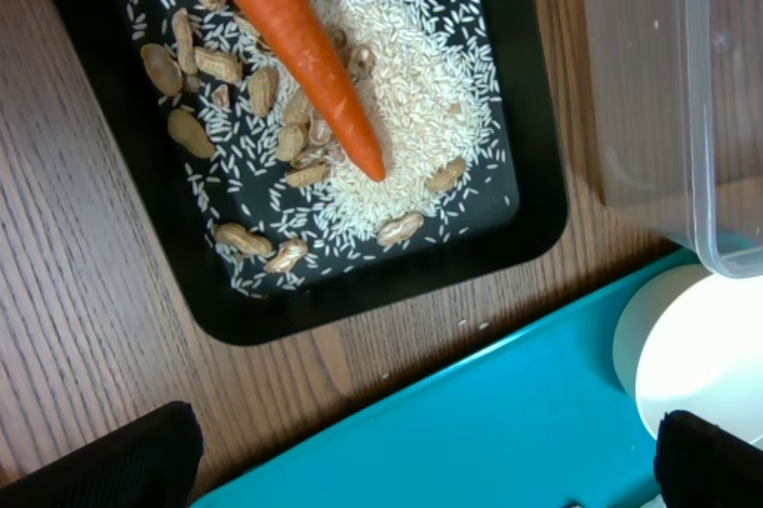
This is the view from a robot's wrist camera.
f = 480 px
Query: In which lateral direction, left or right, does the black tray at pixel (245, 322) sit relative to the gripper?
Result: left
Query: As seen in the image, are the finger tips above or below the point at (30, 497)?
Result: above
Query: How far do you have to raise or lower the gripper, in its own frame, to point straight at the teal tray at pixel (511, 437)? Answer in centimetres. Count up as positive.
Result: -17.2
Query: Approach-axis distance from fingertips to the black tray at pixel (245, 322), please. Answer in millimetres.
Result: 132
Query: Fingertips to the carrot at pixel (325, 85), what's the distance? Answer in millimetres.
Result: 164
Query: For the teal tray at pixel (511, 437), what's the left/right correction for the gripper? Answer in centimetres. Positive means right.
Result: +5.4
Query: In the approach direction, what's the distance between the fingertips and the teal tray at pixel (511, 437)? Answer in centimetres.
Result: 16.0
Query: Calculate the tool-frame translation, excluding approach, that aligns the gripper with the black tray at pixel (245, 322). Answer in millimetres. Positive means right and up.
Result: [-93, -63]
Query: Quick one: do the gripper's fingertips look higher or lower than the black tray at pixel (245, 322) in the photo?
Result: lower
